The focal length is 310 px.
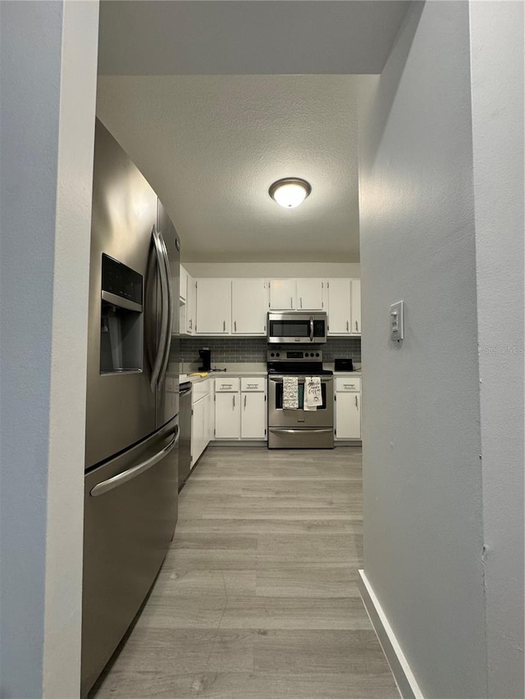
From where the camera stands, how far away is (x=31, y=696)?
1.83 feet

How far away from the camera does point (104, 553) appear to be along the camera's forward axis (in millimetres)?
974

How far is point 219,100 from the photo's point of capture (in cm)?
175

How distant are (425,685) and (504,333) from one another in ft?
3.14

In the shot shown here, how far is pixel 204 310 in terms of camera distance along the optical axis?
13.4 ft

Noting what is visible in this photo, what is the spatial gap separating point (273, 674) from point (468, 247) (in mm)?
1395

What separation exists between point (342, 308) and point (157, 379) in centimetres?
317

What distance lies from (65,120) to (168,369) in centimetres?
109

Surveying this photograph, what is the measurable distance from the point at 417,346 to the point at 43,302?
0.90 m

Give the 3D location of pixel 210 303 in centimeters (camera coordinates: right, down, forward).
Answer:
(-68, -60, 409)

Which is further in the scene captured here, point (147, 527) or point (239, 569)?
point (239, 569)

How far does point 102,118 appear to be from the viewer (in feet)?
6.38

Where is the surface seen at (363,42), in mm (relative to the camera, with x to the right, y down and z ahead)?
(337, -1022, 1033)

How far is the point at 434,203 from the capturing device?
78 cm

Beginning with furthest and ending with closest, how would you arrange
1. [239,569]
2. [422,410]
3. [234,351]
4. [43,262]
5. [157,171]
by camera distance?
[234,351] > [157,171] > [239,569] > [422,410] > [43,262]

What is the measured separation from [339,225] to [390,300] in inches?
104

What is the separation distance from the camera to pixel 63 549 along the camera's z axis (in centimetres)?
61

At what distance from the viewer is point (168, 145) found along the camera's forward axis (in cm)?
212

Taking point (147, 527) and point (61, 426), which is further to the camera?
point (147, 527)

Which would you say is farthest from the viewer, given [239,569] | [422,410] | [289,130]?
[289,130]

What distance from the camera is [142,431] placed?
1.23 metres

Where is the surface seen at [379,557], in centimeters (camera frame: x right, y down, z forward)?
(45, 79, 118)
